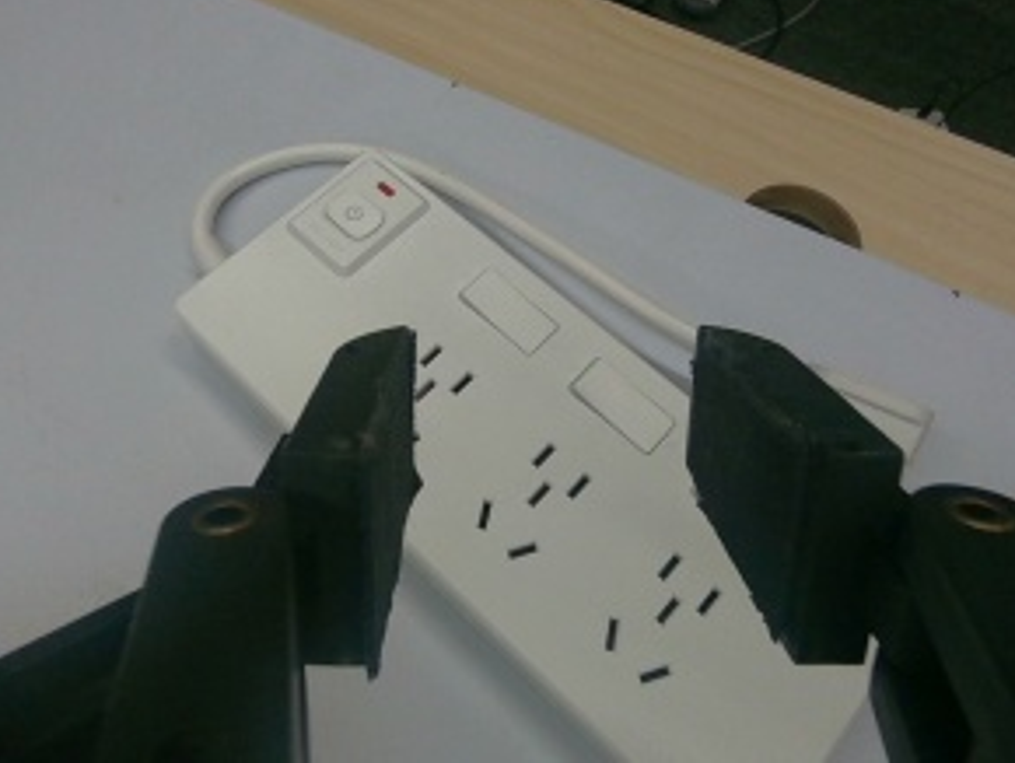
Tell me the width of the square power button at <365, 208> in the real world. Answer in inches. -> 1.5
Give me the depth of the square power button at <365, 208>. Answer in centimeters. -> 24.3
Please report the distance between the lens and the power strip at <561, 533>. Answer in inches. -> 7.9
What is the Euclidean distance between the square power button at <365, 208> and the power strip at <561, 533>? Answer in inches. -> 4.6
